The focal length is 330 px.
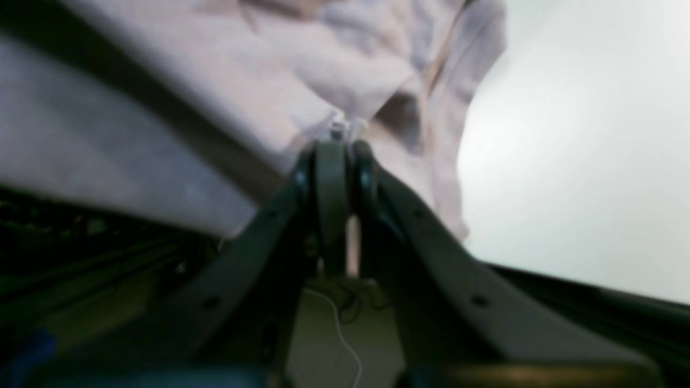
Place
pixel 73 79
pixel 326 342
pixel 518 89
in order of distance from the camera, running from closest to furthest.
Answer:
1. pixel 73 79
2. pixel 518 89
3. pixel 326 342

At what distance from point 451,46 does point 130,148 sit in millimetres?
173

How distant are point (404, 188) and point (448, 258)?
0.102ft

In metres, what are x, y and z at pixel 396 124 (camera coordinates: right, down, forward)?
(0.027, -0.036, 0.169)

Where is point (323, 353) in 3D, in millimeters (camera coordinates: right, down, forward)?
(-62, 471, 967)

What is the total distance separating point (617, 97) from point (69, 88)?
33.8 centimetres

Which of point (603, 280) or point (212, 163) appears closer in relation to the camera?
point (212, 163)

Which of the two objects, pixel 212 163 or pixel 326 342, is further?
pixel 326 342

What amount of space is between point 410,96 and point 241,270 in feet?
0.418

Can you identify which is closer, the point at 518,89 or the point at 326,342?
the point at 518,89

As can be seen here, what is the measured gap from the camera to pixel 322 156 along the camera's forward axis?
10.0cm

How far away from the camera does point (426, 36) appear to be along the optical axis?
0.173 metres

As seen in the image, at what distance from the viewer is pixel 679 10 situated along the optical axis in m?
0.253

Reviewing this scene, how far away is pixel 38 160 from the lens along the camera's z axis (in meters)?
0.144

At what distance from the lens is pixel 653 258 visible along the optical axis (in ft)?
0.792

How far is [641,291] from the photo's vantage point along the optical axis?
0.239 m

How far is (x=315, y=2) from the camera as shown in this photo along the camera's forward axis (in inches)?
6.43

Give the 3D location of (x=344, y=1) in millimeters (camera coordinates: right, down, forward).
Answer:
(0, -99, 166)

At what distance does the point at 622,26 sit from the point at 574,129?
9.4 centimetres

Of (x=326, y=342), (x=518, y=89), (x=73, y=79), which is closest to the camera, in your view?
(x=73, y=79)

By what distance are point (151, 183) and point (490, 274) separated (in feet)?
0.491

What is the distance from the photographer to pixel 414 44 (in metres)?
0.172

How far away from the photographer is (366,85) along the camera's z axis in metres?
0.159
